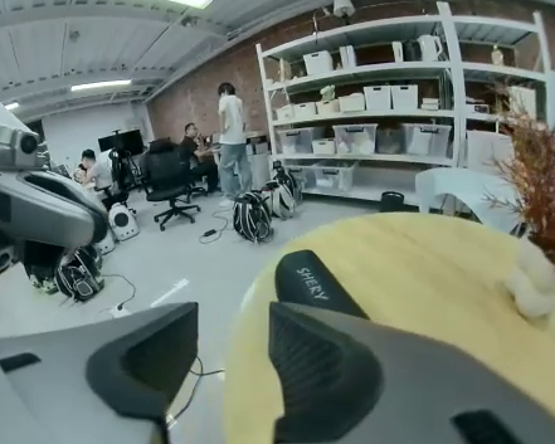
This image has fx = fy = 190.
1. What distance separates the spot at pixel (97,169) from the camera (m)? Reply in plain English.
Relative to the camera, the spot at pixel (97,169) sits at a depth of 1.989 metres.
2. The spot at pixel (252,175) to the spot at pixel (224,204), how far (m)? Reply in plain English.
The distance of the spot at pixel (252,175) from the spot at pixel (224,204) is about 0.614 metres.
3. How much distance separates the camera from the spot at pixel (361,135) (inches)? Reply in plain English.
In camera coordinates, the spot at pixel (361,135) has a depth of 66.1 inches.
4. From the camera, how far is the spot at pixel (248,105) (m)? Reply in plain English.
In camera coordinates, the spot at pixel (248,105) has a depth of 2.761 metres.
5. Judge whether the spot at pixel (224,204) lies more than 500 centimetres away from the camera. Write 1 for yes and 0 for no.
0
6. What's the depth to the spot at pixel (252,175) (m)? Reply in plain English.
The spot at pixel (252,175) is at a depth of 2.749 metres.
